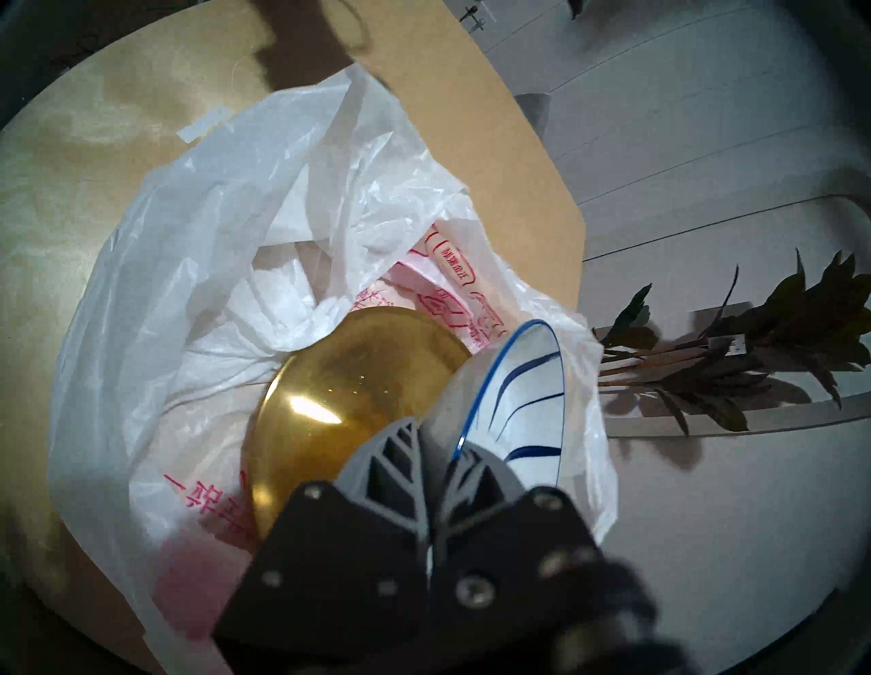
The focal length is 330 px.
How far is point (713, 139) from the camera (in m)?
1.614
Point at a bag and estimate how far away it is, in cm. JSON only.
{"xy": [294, 219], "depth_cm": 18.0}
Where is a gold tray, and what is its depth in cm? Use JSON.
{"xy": [379, 371], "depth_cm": 24.6}
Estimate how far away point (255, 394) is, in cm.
18.7
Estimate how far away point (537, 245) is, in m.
0.506
